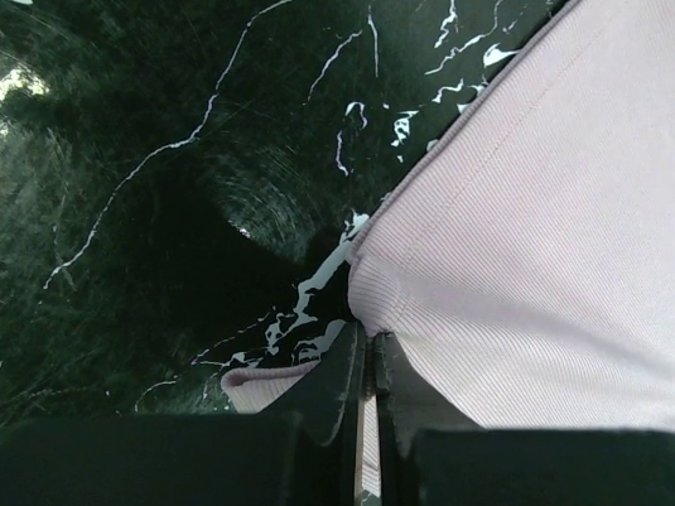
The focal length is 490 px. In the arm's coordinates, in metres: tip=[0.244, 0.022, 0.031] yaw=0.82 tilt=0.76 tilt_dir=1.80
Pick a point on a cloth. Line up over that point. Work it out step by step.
Cloth: pixel (570, 268)
Where the gripper would land: (339, 316)
Error right in the image ≈ 0.108 m
Error up in the image ≈ 0.006 m
Image right, in the arm's axes = (cos(yaw), sin(yaw)) = (cos(0.82), sin(0.82)) = (0.682, 0.731)
Image up, in the arm's axes = (-sin(yaw), cos(yaw)) = (-0.731, 0.682)
Move = error right * image right + error up * image up = 0.108 * (0.682, 0.731) + 0.006 * (-0.731, 0.682) = (0.069, 0.083) m
New position = tip + move = (0.244, 0.022) + (0.069, 0.083) = (0.313, 0.105) m
Length of the move = sqrt(0.069^2 + 0.083^2) = 0.108 m
Lined up before the move (within 0.02 m)? 0.108 >= 0.02, so no
